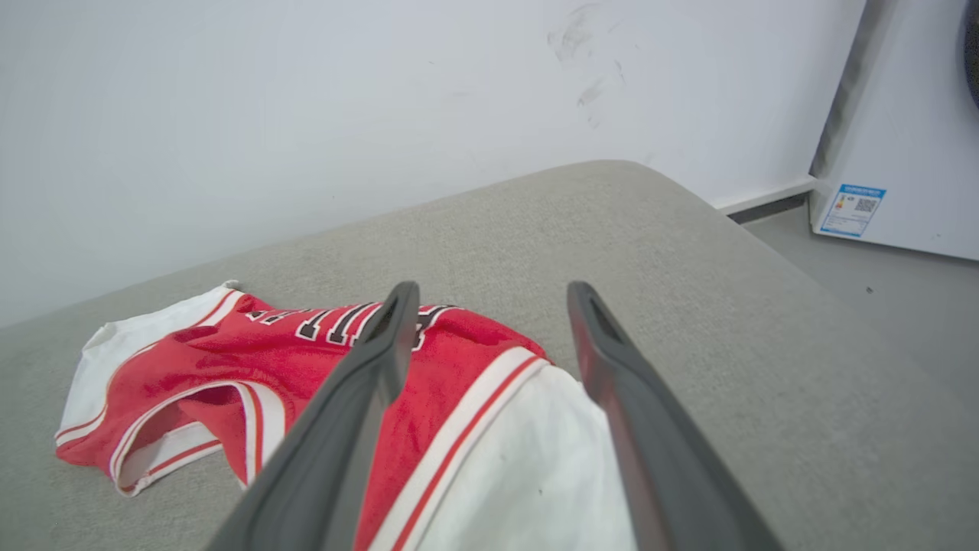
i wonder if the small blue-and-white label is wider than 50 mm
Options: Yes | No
Yes
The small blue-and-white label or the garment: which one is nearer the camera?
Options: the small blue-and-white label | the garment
the garment
